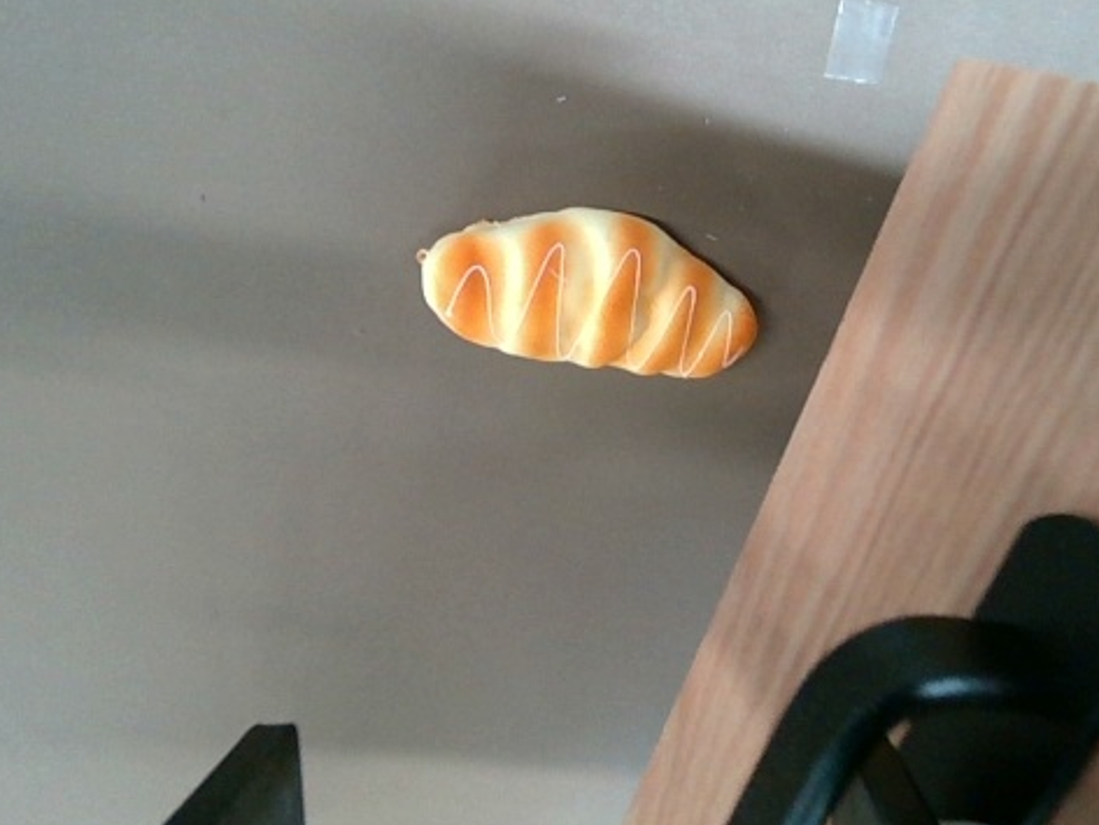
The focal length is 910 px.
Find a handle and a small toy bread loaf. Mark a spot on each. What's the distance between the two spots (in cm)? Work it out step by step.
Handle: pixel (899, 679), depth ≈ 12.3 cm
Small toy bread loaf: pixel (590, 292), depth ≈ 33.4 cm
Gap in the image plane ≈ 9.4 cm
Depth gap = 33.4 - 12.3 = 21.1 cm
Distance = √(gap in the image plane² + depth gap²) = √(9.4² + 21.1²) = 23.1 cm
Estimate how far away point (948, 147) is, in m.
0.173
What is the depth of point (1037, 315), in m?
0.146
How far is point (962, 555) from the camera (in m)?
0.152
